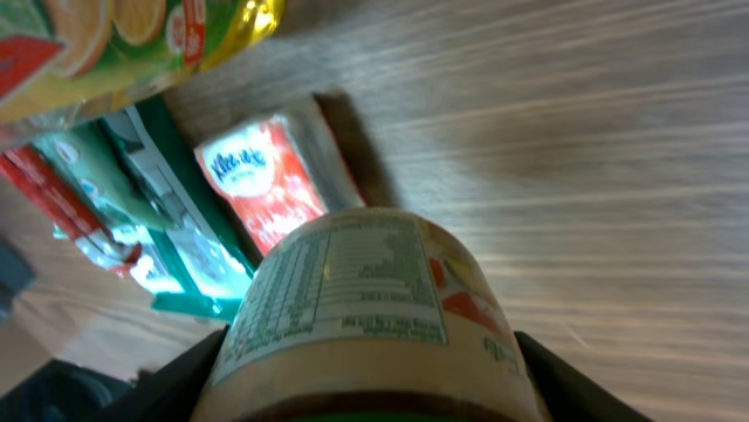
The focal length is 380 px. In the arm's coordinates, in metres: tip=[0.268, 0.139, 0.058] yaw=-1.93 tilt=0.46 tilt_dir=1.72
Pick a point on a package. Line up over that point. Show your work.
Package: pixel (272, 162)
Going straight down, the gripper lands at: (445, 196)
Offset right in the picture ≈ -0.059 m
Offset up in the picture ≈ 0.016 m
Picture right, in the arm's axes = (cos(yaw), sin(yaw)) = (cos(-1.93), sin(-1.93)) = (-0.352, -0.936)
Picture up, in the arm's axes = (-sin(yaw), cos(yaw)) = (0.936, -0.352)
Move = offset right × picture right + offset up × picture up = -0.059 × (-0.352, -0.936) + 0.016 × (0.936, -0.352) = (0.036, 0.050) m
New position = tip + move = (0.268, 0.139) + (0.036, 0.050) = (0.304, 0.189) m
Length of the move = √(0.036² + 0.050²) = 0.062 m
Lined up to begin with (within 0.02 m)? 0.062 ≥ 0.02, so no
